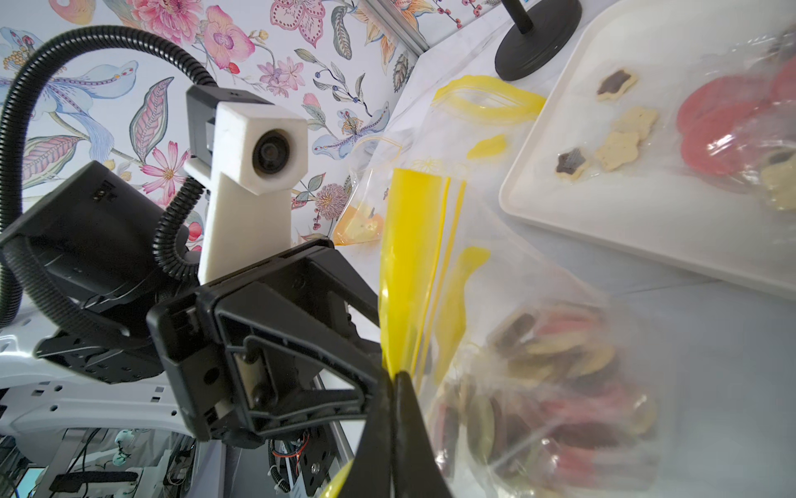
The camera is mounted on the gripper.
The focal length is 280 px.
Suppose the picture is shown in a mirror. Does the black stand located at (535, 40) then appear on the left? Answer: yes
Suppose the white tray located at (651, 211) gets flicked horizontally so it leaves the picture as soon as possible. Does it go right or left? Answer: right
